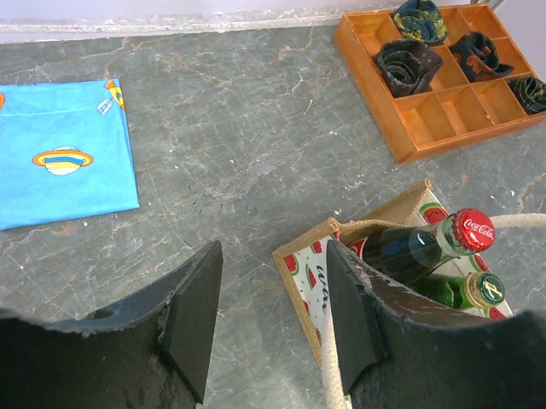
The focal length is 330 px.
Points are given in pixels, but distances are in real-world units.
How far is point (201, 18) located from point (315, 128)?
0.24 m

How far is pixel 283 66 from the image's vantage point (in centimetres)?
52.7

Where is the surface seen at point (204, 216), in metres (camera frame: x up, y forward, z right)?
(-0.016, 0.411, -0.091)

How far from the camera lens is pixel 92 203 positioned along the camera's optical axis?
37.5 cm

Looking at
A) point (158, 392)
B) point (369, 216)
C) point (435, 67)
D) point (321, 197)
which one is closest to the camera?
point (158, 392)

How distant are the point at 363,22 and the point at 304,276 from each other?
45.8 cm

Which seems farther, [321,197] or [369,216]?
[321,197]

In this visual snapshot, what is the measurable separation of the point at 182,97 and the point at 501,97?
0.55 meters

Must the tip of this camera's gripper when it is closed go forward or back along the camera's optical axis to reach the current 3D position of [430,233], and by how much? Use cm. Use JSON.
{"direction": "forward", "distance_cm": 8.1}

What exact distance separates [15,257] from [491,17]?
2.859 feet

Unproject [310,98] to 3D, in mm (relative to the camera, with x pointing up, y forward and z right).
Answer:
(164, 518, 49)

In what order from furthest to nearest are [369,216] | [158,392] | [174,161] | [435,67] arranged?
[435,67]
[174,161]
[369,216]
[158,392]

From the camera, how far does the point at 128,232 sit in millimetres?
382

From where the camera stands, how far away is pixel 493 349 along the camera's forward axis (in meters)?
0.04

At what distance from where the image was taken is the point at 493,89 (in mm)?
594

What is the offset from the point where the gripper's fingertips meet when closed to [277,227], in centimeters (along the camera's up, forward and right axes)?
(-1.2, 28.1, 0.2)

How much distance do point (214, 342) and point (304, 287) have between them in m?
0.12

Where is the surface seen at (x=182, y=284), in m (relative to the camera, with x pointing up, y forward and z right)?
(-0.023, 0.095, -0.027)

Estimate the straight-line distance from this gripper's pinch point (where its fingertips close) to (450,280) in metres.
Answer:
0.21

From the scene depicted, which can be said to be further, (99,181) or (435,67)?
(435,67)

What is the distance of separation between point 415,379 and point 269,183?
396 mm

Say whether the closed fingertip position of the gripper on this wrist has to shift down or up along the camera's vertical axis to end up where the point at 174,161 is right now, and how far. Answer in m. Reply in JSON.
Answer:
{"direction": "up", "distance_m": 0.074}

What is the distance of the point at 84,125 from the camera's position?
1.320 feet

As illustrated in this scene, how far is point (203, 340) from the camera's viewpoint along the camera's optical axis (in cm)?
10.9

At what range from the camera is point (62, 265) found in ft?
1.16

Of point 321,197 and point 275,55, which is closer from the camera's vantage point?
point 321,197

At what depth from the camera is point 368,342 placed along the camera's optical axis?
0.265 ft
